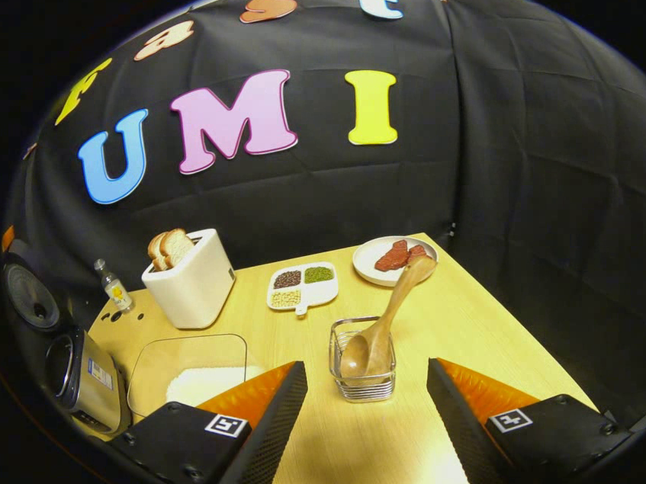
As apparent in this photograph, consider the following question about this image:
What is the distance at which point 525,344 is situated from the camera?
0.27 m

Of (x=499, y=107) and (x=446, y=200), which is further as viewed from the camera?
(x=446, y=200)

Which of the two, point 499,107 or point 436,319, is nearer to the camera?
point 436,319

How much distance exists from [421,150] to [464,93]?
35.3 centimetres

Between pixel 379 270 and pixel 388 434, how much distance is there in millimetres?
398

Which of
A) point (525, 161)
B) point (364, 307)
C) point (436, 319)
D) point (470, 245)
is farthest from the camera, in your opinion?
point (470, 245)

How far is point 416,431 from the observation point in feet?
0.66

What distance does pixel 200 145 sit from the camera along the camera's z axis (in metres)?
0.59

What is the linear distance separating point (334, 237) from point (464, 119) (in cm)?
72.4

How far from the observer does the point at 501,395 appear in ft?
0.22

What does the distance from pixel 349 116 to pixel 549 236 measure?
79.3 centimetres

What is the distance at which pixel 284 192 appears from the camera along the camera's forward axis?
723 millimetres

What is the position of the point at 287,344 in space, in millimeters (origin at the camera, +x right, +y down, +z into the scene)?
(-67, 201, 392)

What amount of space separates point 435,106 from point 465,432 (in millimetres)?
976

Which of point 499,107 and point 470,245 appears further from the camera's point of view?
point 470,245

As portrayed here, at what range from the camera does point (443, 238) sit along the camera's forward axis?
0.98m

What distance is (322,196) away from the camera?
2.493ft

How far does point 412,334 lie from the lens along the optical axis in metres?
0.36

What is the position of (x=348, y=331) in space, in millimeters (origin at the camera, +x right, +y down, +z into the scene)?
(30, 133, 300)

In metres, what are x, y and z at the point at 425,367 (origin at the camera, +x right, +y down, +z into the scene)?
(0.145, 0.211, 0.294)

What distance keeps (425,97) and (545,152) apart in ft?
1.54

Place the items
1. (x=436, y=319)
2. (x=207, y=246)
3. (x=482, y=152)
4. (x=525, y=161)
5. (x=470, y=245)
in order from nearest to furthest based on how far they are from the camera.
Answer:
(x=436, y=319) < (x=207, y=246) < (x=525, y=161) < (x=482, y=152) < (x=470, y=245)

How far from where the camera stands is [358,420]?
237mm
